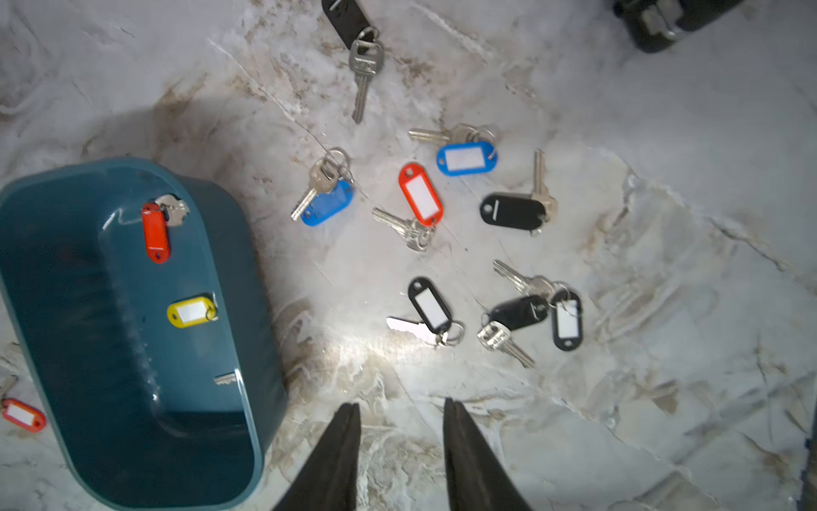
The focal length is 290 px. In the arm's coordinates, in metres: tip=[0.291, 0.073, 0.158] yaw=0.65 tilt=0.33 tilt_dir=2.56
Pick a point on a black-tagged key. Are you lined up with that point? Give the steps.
Black-tagged key: pixel (424, 295)
Where the gripper would land: (424, 292)
Offset right in the image ~ 0.000 m
Offset up in the image ~ -0.002 m
Image right, in the arm's axes = (cos(yaw), sin(yaw)) = (cos(0.65), sin(0.65)) = (0.796, 0.605)
Image up, in the arm's axes = (-sin(yaw), cos(yaw)) = (-0.605, 0.796)
Move = offset right * image right + offset up * image up = 0.000 * (0.796, 0.605) + (-0.002) * (-0.605, 0.796) = (0.001, -0.002) m
New position = tip + move = (0.291, 0.073) + (0.001, -0.002) = (0.292, 0.071) m
Length of the move = sqrt(0.001**2 + (-0.002)**2) = 0.002 m
Lined up (within 0.02 m)? 0.002 < 0.02, so yes
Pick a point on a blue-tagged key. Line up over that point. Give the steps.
Blue-tagged key: pixel (461, 158)
Where the gripper would land: (424, 292)
Offset right in the image ~ 0.026 m
Offset up in the image ~ 0.097 m
Image right, in the arm's axes = (cos(yaw), sin(yaw)) = (cos(0.65), sin(0.65)) = (0.796, 0.605)
Image up, in the arm's axes = (-sin(yaw), cos(yaw)) = (-0.605, 0.796)
Move = offset right * image right + offset up * image up = 0.026 * (0.796, 0.605) + 0.097 * (-0.605, 0.796) = (-0.038, 0.093) m
New position = tip + move = (0.291, 0.073) + (-0.038, 0.093) = (0.253, 0.166) m
Length of the move = sqrt((-0.038)**2 + 0.093**2) = 0.100 m
Lined up to begin with (within 0.02 m)? 0.100 >= 0.02, so no
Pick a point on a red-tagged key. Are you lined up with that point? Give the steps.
Red-tagged key: pixel (418, 190)
Where the gripper would land: (424, 292)
Offset right in the image ~ -0.005 m
Offset up in the image ~ 0.077 m
Image right, in the arm's axes = (cos(yaw), sin(yaw)) = (cos(0.65), sin(0.65)) = (0.796, 0.605)
Image up, in the arm's axes = (-sin(yaw), cos(yaw)) = (-0.605, 0.796)
Move = offset right * image right + offset up * image up = -0.005 * (0.796, 0.605) + 0.077 * (-0.605, 0.796) = (-0.051, 0.058) m
New position = tip + move = (0.291, 0.073) + (-0.051, 0.058) = (0.240, 0.131) m
Length of the move = sqrt((-0.051)**2 + 0.058**2) = 0.077 m
Lined up (within 0.02 m)? 0.077 >= 0.02, so no
